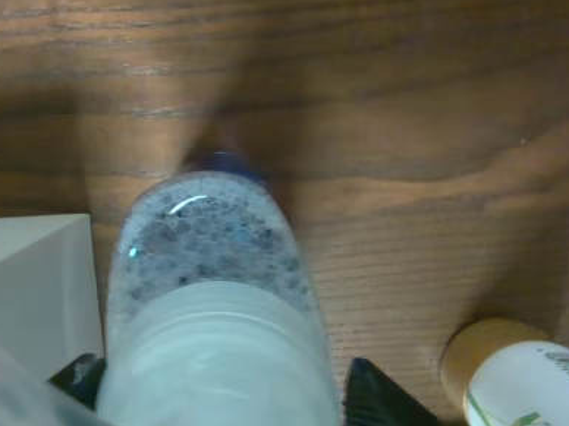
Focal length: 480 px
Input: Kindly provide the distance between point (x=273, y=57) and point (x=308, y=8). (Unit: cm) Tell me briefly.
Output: The 3D distance between point (x=273, y=57) and point (x=308, y=8) comes to 2.3 centimeters.
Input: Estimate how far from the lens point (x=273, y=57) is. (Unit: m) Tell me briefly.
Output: The estimated depth of point (x=273, y=57) from the camera is 0.188 meters.
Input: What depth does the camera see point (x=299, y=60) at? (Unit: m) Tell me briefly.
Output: Point (x=299, y=60) is at a depth of 0.189 meters.
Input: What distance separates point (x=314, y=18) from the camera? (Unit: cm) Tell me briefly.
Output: The depth of point (x=314, y=18) is 18.7 centimeters.
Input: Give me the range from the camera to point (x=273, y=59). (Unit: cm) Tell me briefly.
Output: Point (x=273, y=59) appears at a camera distance of 18.8 centimeters.
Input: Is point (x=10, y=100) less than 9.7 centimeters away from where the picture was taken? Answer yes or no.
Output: no
